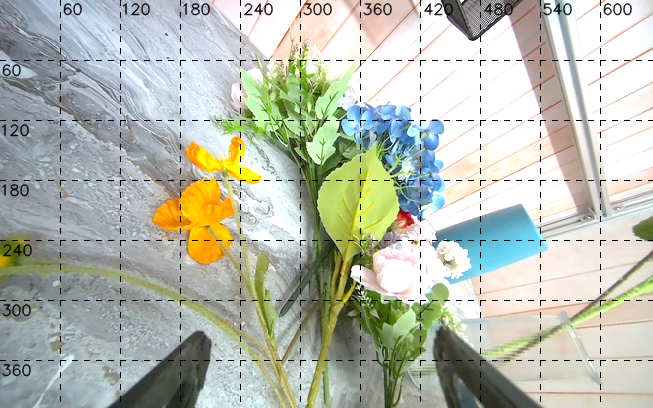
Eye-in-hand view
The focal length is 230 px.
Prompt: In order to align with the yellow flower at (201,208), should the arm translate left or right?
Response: Left

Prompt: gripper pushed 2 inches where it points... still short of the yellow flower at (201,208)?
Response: Yes

